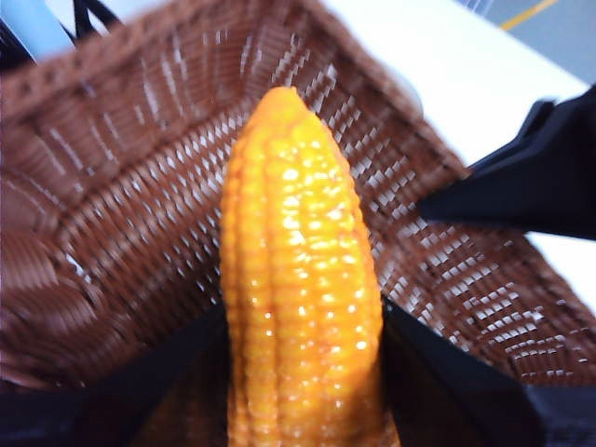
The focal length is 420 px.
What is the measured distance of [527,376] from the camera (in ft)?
0.831

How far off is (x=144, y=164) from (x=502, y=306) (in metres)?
0.218

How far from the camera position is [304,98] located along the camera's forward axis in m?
0.249

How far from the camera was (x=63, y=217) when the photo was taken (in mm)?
223

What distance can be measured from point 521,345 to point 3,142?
282 millimetres

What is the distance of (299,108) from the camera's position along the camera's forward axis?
4.64 inches

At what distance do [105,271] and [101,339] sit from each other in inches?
1.37

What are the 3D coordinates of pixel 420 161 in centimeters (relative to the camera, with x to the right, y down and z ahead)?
(6.1, -3.3, 22.4)

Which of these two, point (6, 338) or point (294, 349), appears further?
point (6, 338)

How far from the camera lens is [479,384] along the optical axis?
8.0cm

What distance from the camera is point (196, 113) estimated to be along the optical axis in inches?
9.69

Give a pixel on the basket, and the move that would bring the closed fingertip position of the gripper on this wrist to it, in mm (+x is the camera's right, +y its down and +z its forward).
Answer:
[120,206], offset (-101, -37, 99)

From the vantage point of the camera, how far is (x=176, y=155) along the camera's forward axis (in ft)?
0.803

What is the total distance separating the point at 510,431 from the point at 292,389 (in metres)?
0.052

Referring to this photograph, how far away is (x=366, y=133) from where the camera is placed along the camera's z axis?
0.237m

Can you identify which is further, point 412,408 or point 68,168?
point 68,168

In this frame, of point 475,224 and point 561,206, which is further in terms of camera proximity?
point 475,224

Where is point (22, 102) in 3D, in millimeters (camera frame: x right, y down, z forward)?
(-115, -49, 173)

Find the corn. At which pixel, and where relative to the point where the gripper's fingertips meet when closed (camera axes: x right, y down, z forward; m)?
(299, 279), offset (-0.001, -0.013, -0.031)
